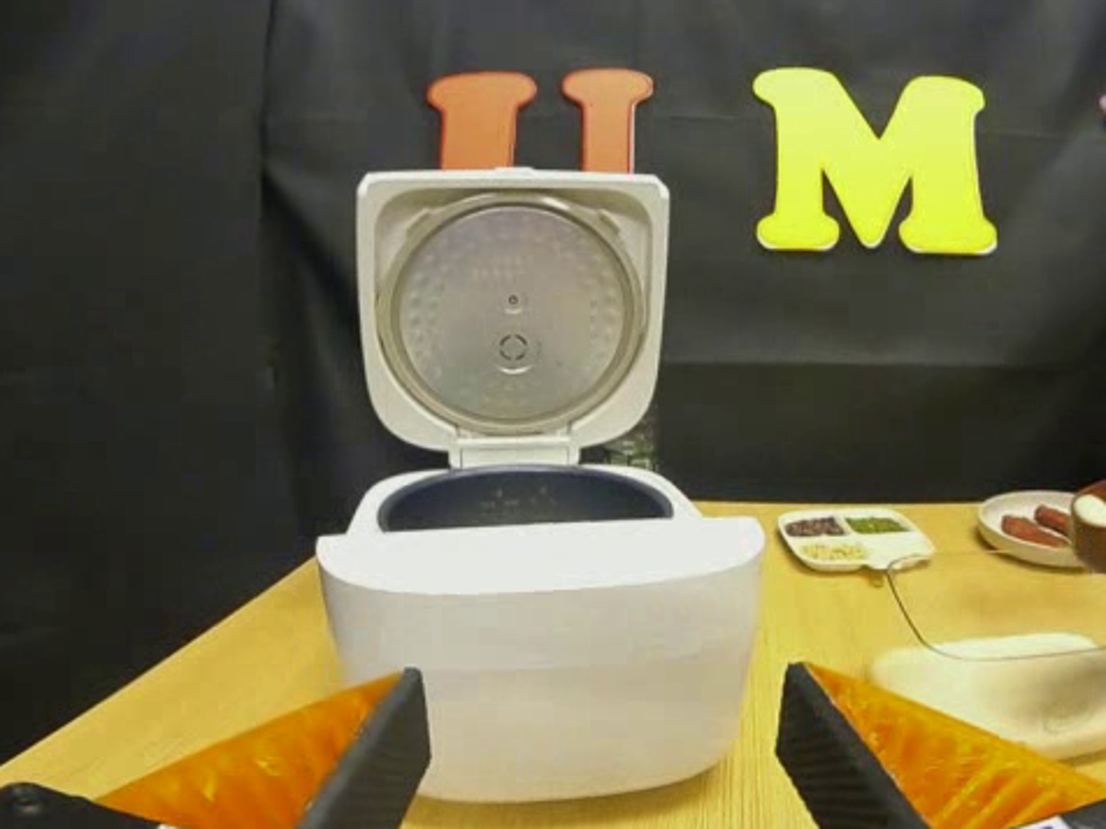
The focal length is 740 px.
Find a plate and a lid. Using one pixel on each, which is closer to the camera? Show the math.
Plate: pixel (1035, 495), depth ≈ 78.6 cm
Lid: pixel (507, 251), depth ≈ 51.1 cm
Comparison: 51.1 < 78.6
Closer: lid
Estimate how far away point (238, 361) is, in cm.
92.1
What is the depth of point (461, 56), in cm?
93.5
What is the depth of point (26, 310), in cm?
62.1
